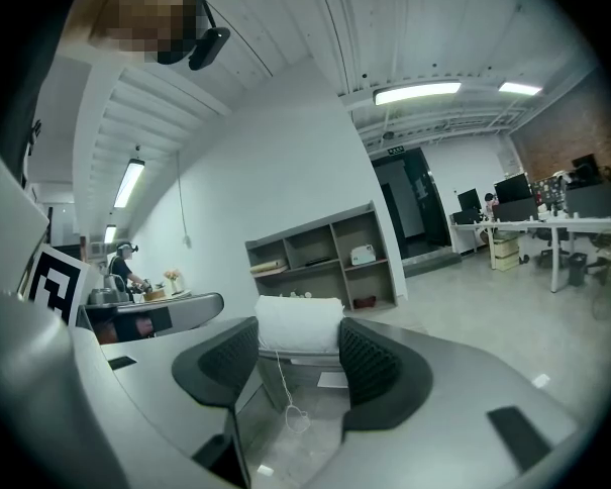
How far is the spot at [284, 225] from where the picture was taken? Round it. 40 inches
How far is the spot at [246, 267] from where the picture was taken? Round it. 45 inches
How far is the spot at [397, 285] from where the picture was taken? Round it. 31 inches
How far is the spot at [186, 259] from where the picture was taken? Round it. 56 inches
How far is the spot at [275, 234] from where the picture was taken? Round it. 40 inches
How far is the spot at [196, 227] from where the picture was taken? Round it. 52 inches
